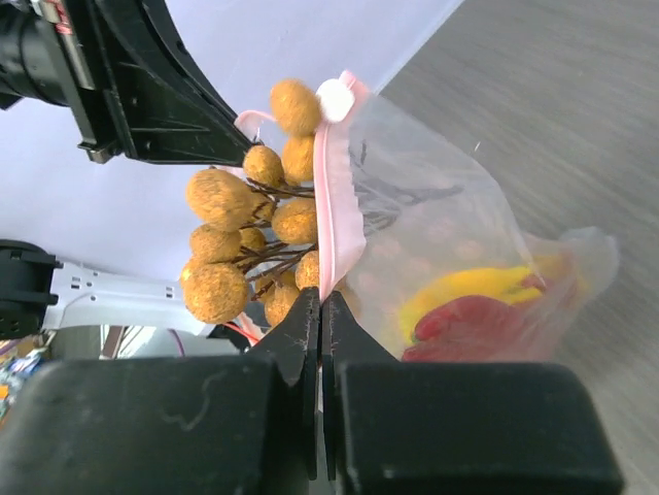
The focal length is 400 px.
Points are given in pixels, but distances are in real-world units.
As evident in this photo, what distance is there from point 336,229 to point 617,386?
0.38m

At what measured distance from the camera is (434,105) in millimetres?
639

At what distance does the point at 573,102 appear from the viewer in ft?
1.64

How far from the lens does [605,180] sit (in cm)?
44.4

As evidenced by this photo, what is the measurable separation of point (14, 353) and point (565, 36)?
3933 mm

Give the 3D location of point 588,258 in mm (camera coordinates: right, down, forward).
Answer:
(276, 12, 428)

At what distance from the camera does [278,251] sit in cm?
19.3

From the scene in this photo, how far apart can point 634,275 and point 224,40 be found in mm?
634

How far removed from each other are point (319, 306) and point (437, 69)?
2.129 ft

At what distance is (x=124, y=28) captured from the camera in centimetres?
21.2

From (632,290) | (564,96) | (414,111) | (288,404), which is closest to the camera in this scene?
(288,404)

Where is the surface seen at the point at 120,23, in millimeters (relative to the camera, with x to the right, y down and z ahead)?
(-111, -118, 210)

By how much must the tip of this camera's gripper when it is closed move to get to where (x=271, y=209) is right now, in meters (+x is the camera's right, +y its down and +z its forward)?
(-0.027, -0.036, 0.049)

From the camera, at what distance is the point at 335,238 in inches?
5.55

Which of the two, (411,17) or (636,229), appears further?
(411,17)

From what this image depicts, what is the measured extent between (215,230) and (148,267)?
30.18 inches

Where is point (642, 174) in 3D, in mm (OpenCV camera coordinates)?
(331, -77, 424)

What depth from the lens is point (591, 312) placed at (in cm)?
40.9

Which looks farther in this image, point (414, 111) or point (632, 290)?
point (414, 111)

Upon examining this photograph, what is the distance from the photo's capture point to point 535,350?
1.392ft

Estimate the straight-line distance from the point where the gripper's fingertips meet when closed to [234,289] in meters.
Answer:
0.05

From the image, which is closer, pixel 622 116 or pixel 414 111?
pixel 622 116

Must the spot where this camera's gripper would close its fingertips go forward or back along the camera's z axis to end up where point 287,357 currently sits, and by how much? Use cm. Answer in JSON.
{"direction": "back", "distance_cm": 6.8}

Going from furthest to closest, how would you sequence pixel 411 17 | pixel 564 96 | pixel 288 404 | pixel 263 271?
pixel 411 17, pixel 564 96, pixel 263 271, pixel 288 404

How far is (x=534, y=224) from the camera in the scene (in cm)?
47.7

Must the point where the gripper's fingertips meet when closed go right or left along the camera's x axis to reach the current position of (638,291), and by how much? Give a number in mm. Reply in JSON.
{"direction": "right", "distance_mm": 305}
